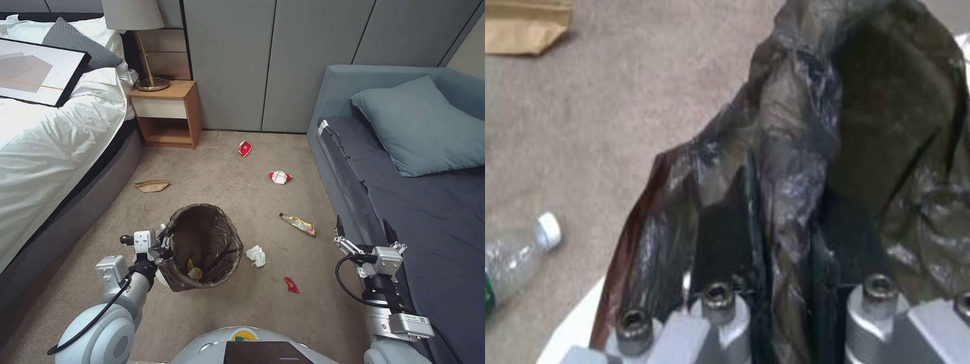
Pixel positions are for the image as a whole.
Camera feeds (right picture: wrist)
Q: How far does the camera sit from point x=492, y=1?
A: Looks like 72.5 centimeters.
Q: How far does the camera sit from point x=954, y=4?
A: Looks like 106.0 centimeters.
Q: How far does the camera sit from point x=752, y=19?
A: Looks like 88.8 centimeters.
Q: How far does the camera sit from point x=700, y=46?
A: Looks like 81.9 centimeters.
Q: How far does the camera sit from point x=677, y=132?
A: Looks like 70.2 centimeters.
